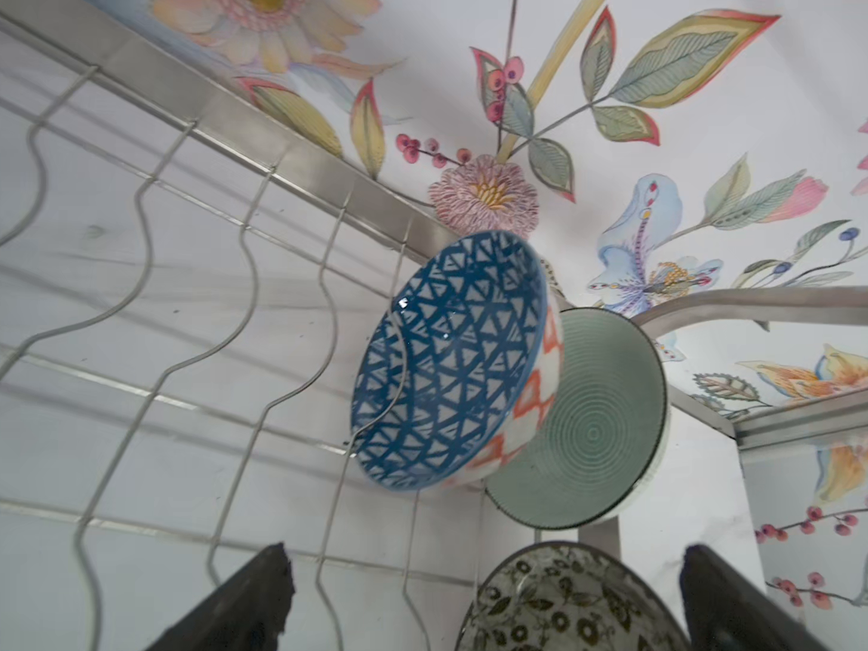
The off-center distance of the pale green bowl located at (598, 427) from the gripper centerline is 6.1 cm right.
The axial distance from the jaws to the pale green bowl is 10.0 cm.
